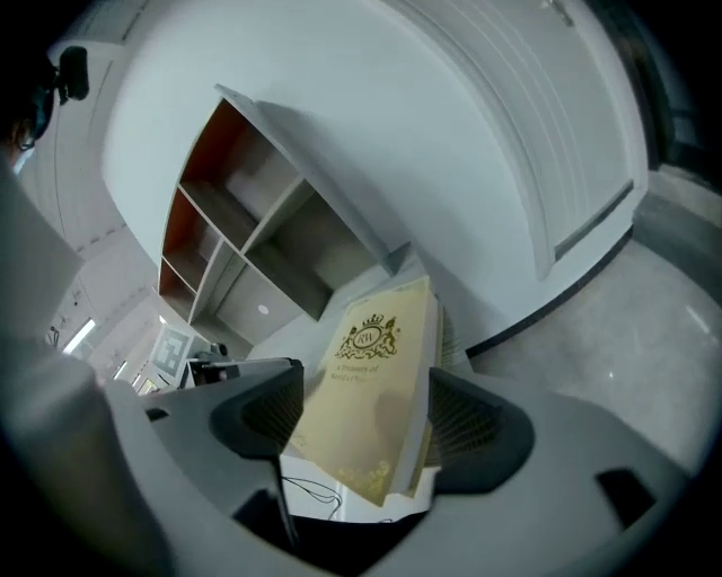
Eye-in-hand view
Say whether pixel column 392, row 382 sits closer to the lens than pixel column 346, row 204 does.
Yes

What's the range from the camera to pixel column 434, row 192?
Approximately 14.5 inches

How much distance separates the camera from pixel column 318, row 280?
Approximately 20.5 inches

